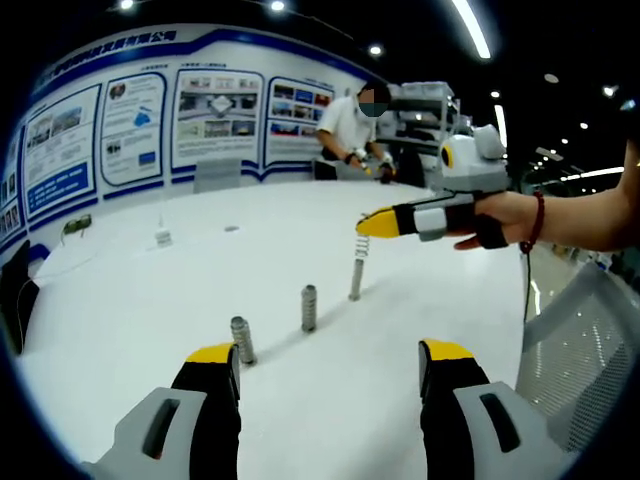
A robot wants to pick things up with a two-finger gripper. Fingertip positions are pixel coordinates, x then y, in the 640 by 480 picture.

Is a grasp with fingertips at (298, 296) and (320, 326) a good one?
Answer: Yes

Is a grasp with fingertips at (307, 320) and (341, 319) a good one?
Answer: No

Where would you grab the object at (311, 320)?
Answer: [[293, 311], [324, 310]]

